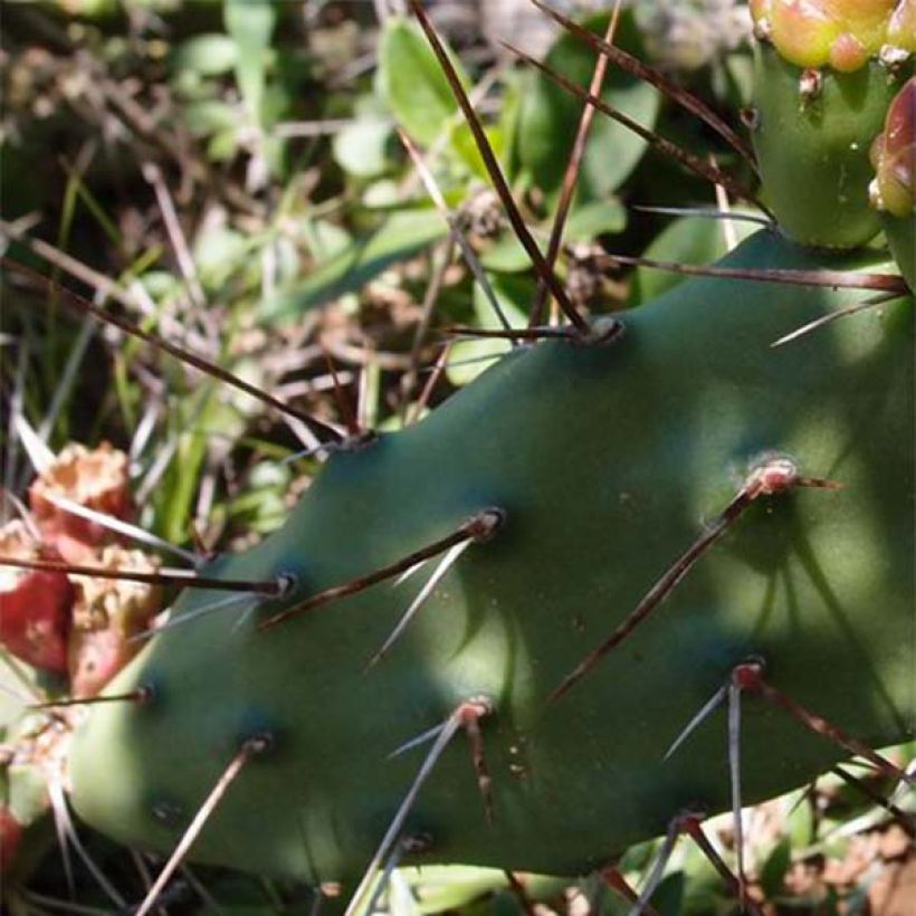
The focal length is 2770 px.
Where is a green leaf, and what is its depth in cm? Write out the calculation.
Position in the image: (565, 114)
Opposite edges: (556, 190), (626, 13)
Apparent size = sqrt((626 - 556)^2 + (190 - 13)^2) = 190 px
True size: about 3.3 cm
Depth = focal length * true size / apparent size = 2770 * 3.3 / 190 = 48.1 cm
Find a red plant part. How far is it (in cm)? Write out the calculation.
Position in the image: (110, 620)
Opposite edges: (80, 697), (134, 551)
Apparent size = sqrt((134 - 80)^2 + (697 - 551)^2) = 156 px
True size: about 2.3 cm
Depth = focal length * true size / apparent size = 2770 * 2.3 / 156 = 40.8 cm
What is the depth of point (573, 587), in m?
0.32
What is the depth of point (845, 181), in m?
0.30
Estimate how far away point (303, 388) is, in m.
0.50
